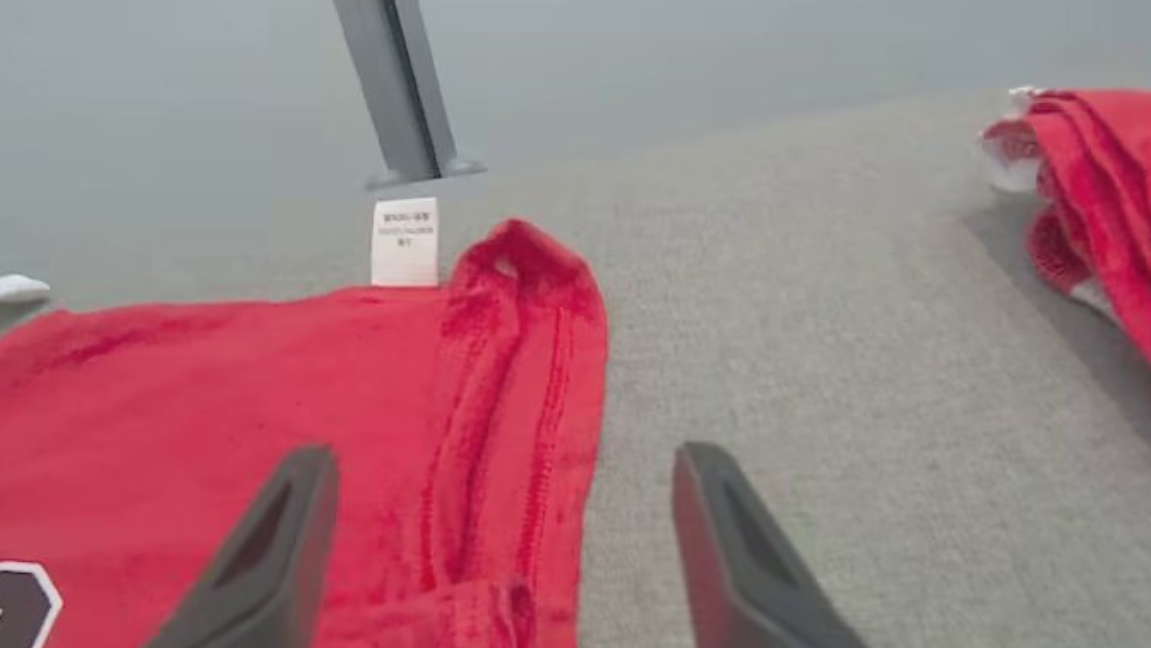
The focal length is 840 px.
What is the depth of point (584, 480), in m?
0.221
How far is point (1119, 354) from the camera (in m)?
0.221
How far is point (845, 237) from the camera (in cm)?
29.3
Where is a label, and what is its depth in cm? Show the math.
Pixel: (408, 220)
Edge pixels: (404, 199), (404, 285)
Apparent size = 285 - 199 = 86 px
Physical size ≈ 3.1 cm
Depth = focal length · physical size / apparent size = 840 · 3.1 / 86 = 30.3 cm
